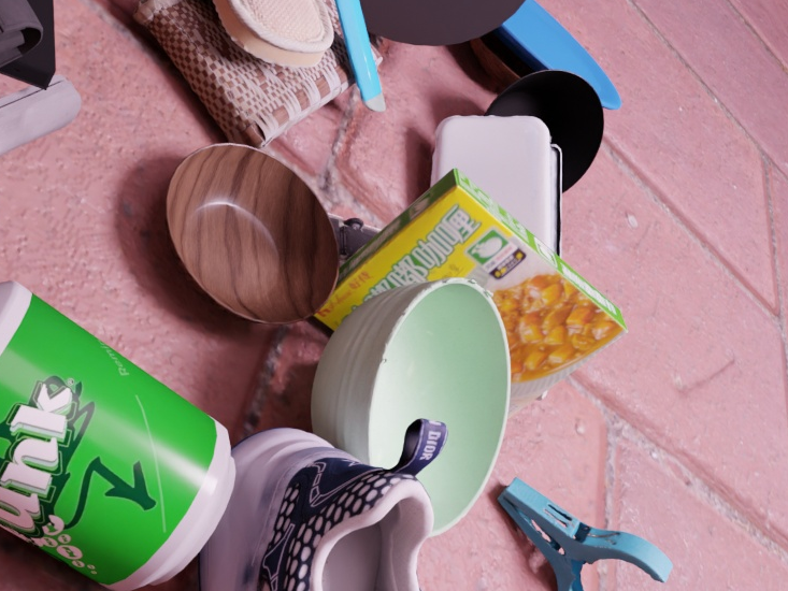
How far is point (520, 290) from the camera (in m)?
0.63
